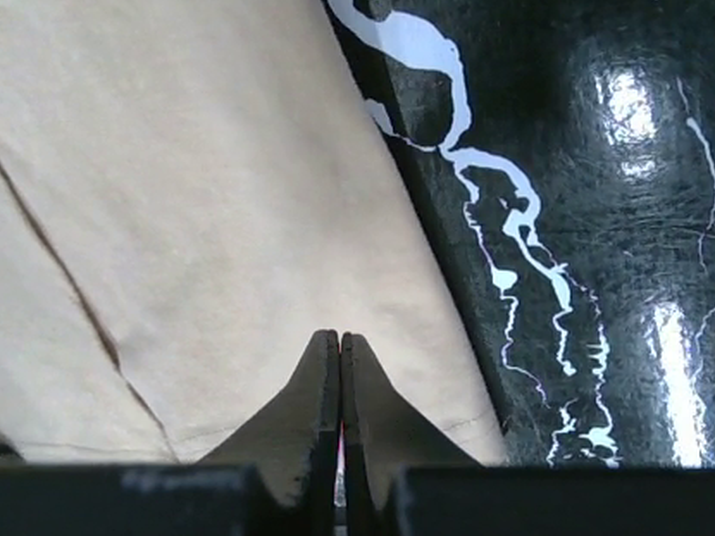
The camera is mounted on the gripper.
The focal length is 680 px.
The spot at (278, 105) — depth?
0.172 m
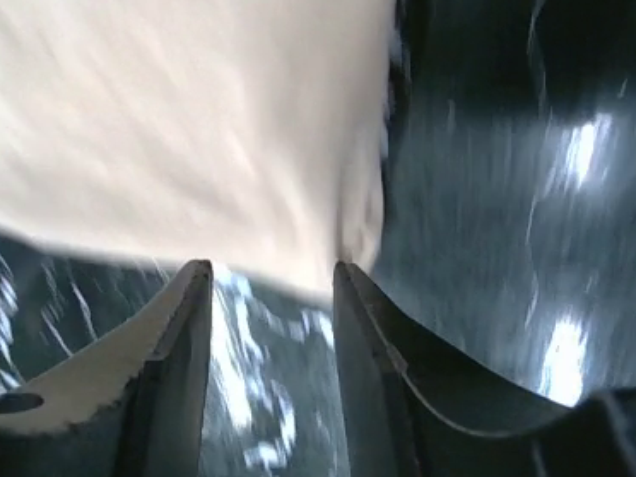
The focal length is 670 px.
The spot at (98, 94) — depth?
0.199 m
